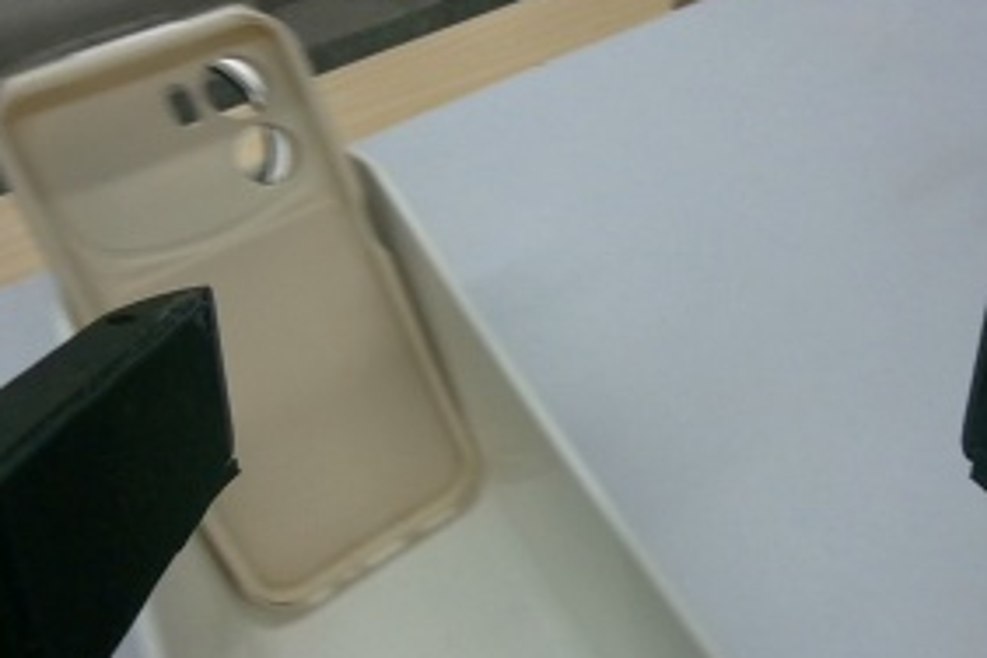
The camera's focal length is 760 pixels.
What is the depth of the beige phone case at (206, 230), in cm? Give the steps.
Real span: about 17.7 cm
Endpoints: (115, 39), (367, 566)
Apparent span = sqrt((367 - 115)^2 + (566 - 39)^2) = 584 px
Depth = focal length * real span / apparent span = 760 * 17.7 / 584 = 23.0 cm
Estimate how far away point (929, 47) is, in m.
0.453
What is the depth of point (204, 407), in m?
0.084
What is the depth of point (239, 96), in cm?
22.3
